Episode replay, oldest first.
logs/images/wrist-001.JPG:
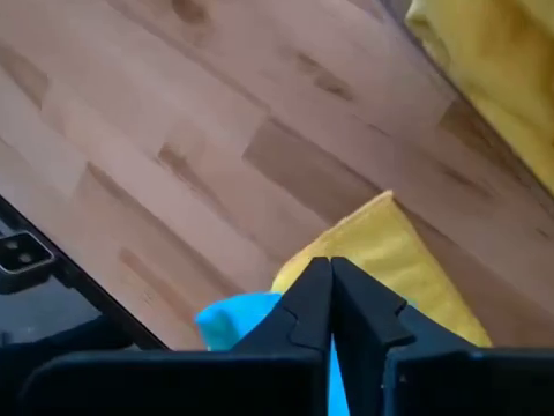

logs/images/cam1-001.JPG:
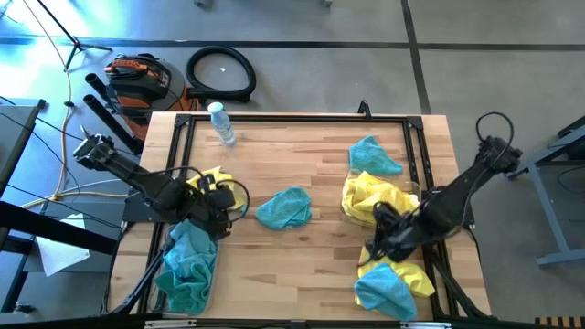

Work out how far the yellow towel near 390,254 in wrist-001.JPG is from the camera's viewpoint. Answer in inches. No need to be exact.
10
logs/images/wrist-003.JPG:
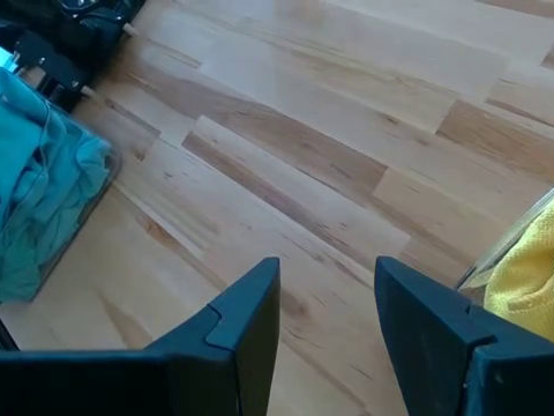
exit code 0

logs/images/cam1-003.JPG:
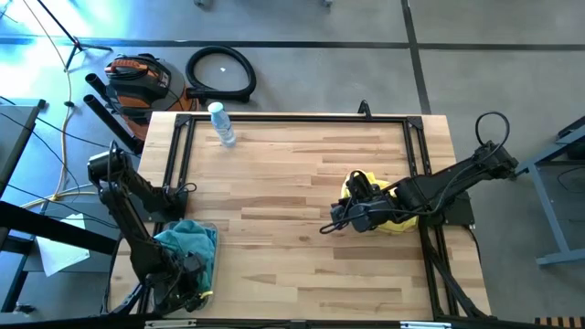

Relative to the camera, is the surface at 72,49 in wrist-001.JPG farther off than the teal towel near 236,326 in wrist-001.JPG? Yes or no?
yes
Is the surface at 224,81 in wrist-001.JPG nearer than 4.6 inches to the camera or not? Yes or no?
no
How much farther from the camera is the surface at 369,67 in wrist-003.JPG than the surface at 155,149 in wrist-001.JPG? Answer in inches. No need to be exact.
2
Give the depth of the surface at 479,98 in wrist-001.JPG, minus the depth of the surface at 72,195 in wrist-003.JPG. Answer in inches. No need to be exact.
-9
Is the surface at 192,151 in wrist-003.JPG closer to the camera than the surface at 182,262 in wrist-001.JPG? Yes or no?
no
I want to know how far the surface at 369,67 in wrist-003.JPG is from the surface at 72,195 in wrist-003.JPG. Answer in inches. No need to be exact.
14
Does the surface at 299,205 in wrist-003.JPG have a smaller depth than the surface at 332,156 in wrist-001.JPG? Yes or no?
no
